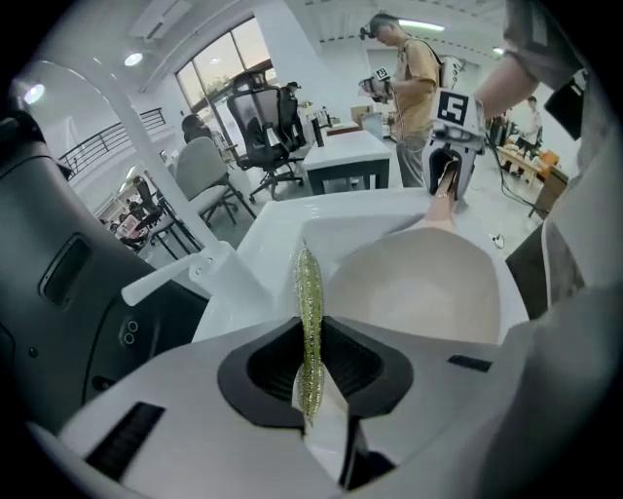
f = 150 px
How far away does the spot at pixel (184, 308) sit from the point where this was shot?
The camera is 283 mm from the spot at pixel (184, 308).

depth of the spot at pixel (199, 300)
Somewhere near 351 mm.

Give a pixel on a thin yellow-green scrubber, and its distance along the optical axis in mm.
(309, 322), 95 mm

